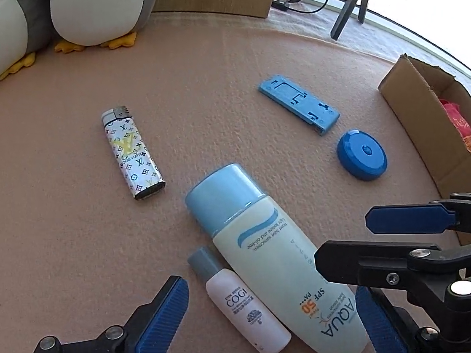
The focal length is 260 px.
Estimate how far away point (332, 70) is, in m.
0.28
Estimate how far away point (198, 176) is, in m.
0.17
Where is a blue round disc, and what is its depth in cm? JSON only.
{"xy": [360, 154], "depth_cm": 21.1}
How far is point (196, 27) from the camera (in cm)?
25.1
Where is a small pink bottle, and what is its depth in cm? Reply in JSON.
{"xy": [253, 319], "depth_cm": 12.8}
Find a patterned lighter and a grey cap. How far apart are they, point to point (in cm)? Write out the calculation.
Patterned lighter: pixel (138, 168), depth ≈ 14.9 cm
Grey cap: pixel (206, 264), depth ≈ 13.8 cm
Gap across the image ≈ 7.5 cm
Depth gap = 14.9 − 13.8 = 1.1 cm
Straight-line distance = √(gap across the image² + depth gap²) = √(7.5² + 1.1²) = 7.6 cm
